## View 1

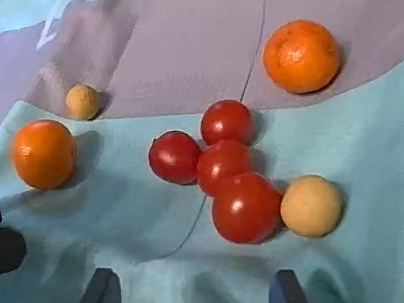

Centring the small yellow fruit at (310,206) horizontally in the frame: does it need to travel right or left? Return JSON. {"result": "left"}
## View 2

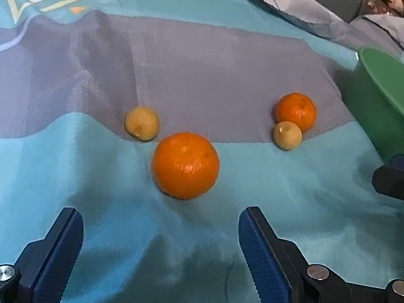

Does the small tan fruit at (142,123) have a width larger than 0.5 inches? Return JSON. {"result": true}
